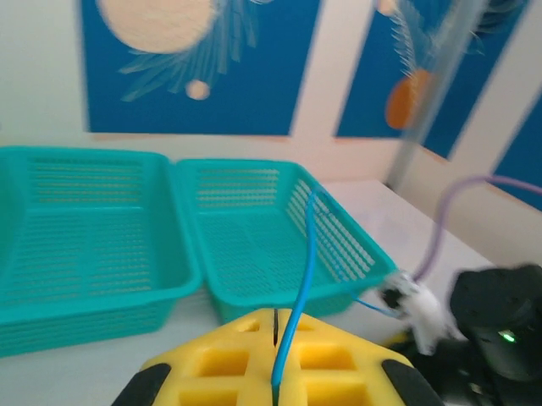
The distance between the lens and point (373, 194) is 35.1 inches.
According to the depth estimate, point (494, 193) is 30.4 inches from the camera.
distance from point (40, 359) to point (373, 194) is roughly 30.4 inches
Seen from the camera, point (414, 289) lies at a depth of 12.7 inches.
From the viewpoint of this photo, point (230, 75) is 24.8 inches away.
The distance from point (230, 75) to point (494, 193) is 25.8 inches.
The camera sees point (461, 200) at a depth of 33.1 inches.
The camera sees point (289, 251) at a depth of 23.7 inches.
